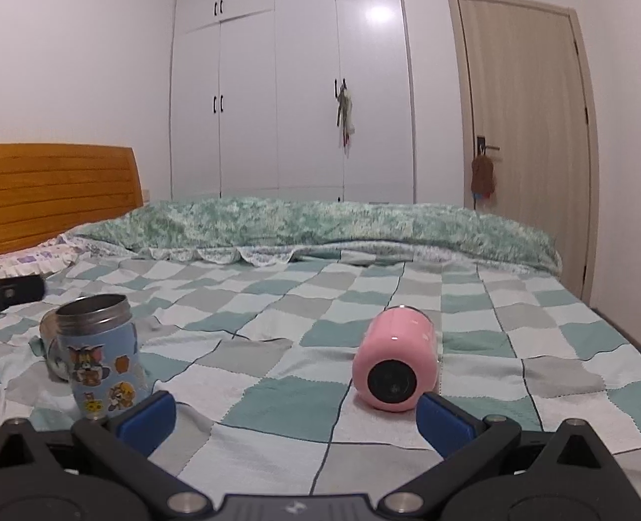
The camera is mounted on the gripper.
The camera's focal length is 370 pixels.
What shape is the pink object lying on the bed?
It is roughly a cylinder with rounded edges.
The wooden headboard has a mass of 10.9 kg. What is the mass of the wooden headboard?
The headboard has a mass of 10.9 kg.
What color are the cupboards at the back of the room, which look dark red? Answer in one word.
White
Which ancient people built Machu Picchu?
Machu Picchu was built by the Inca.
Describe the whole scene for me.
This is a bedroom seen from just above a bed, with black gripper jaws with blue pads in the foreground. A mug with cartoon pictures and another rounded object rest on a checked sheet, with a bunched-up quilt behind them. White cupboards and a closed door stand at the back of the room.
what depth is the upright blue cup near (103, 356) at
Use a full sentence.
The upright blue cup near (103, 356) lies at roughly 0.27m from the camera.
